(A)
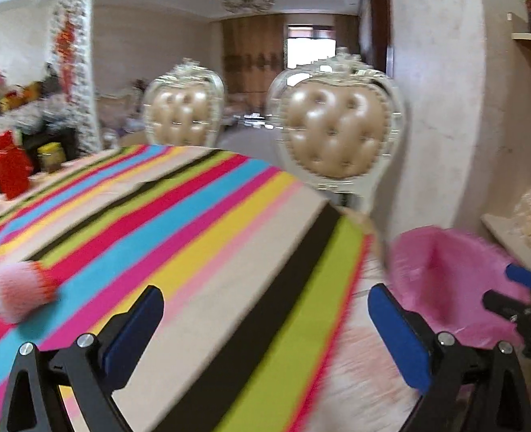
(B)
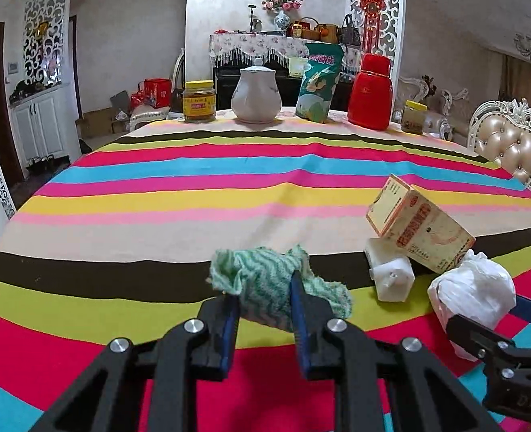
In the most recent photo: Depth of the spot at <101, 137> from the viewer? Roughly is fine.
Along the camera's viewing axis, the spot at <101, 137> is 2990 millimetres out.

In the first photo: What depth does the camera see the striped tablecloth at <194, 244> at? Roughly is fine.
The camera's distance to the striped tablecloth at <194, 244> comes out to 335 millimetres.

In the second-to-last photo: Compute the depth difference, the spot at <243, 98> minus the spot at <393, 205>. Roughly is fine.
The distance from the camera to the spot at <243, 98> exceeds that to the spot at <393, 205> by 4069 millimetres.

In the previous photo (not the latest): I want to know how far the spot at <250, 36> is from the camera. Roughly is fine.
The depth of the spot at <250, 36> is 4358 millimetres.

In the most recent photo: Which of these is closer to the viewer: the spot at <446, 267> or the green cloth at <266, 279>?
When the spot at <446, 267> and the green cloth at <266, 279> are compared by distance to the camera, the closer is the green cloth at <266, 279>.

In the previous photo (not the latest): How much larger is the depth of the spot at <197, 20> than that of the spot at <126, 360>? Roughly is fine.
From the viewpoint, the spot at <197, 20> is farther than the spot at <126, 360> by approximately 3801 millimetres.

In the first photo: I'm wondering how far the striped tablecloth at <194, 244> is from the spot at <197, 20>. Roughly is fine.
The actual distance between the spot at <197, 20> and the striped tablecloth at <194, 244> is close to 5590 millimetres.

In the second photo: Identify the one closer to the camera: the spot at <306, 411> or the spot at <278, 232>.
Comparing how far the spot at <306, 411> and the spot at <278, 232> are from the camera, the nearer is the spot at <306, 411>.

